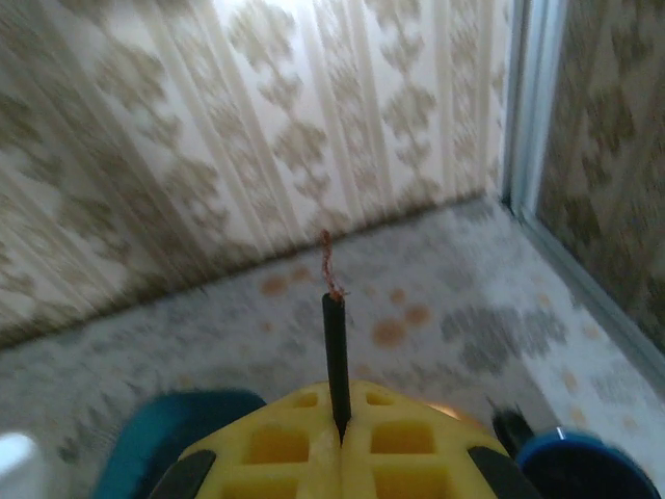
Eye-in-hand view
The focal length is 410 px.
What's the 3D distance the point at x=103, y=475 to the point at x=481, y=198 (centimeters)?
I get 55.9 cm.
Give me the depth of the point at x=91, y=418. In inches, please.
Looks like 19.0 in.
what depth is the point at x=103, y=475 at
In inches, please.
It's about 14.2 in away.
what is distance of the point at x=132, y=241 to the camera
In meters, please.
Around 0.538 m.
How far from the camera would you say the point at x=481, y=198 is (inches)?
About 23.4 in.
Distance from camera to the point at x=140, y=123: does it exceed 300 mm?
Yes.
